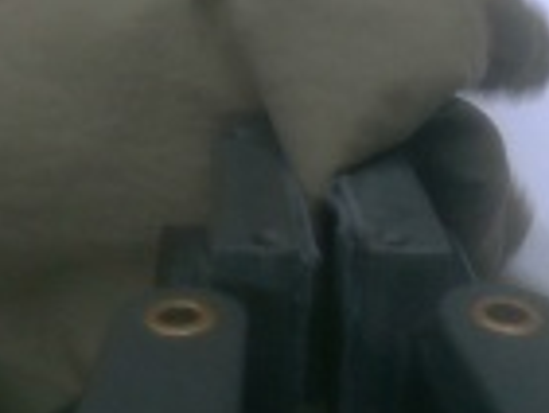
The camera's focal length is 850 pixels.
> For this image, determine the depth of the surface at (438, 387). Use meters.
Close to 0.071 meters.
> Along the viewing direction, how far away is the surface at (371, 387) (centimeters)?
Roughly 8.2 centimeters.
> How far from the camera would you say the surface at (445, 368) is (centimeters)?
The surface at (445, 368) sits about 7.0 centimeters away.
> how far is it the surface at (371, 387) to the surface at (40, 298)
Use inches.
That's roughly 2.4 inches.
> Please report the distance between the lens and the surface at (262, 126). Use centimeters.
Maybe 10.9 centimeters.
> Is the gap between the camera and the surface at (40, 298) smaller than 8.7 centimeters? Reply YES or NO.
NO.
